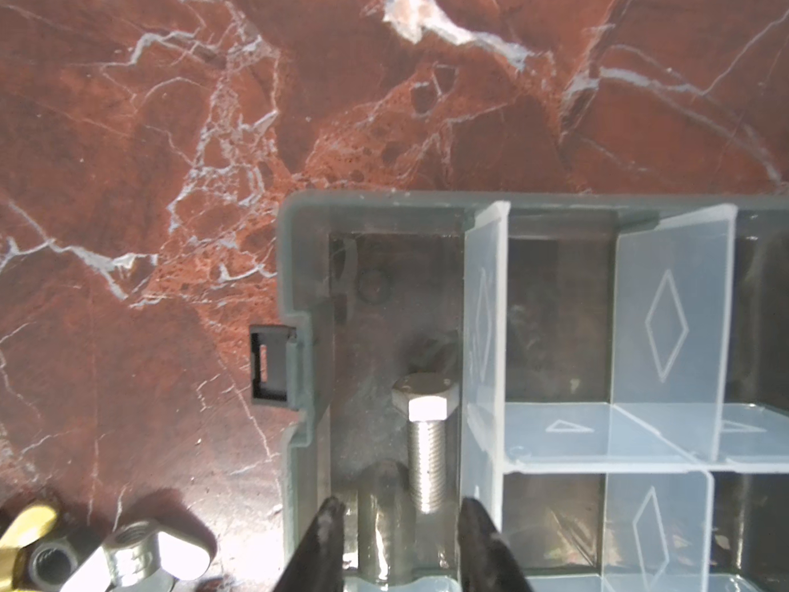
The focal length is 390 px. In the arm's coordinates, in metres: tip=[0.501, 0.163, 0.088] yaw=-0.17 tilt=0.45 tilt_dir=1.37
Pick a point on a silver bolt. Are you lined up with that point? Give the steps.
Silver bolt: at (424, 393)
Going straight down, the gripper lands at: (400, 416)
Offset right in the image ~ 0.009 m
Offset up in the image ~ 0.015 m
Image right, in the arm's axes = (cos(yaw), sin(yaw)) = (cos(-0.17), sin(-0.17)) = (0.986, -0.169)
Image up, in the arm's axes = (-sin(yaw), cos(yaw)) = (0.169, 0.986)
Move = offset right * image right + offset up * image up = 0.009 * (0.986, -0.169) + 0.015 * (0.169, 0.986) = (0.011, 0.013) m
Target = tip + move = (0.501, 0.163) + (0.011, 0.013) = (0.512, 0.176) m
Length of the move = sqrt(0.011**2 + 0.013**2) = 0.017 m
Lined up (within 0.02 m)? 0.017 < 0.02, so yes
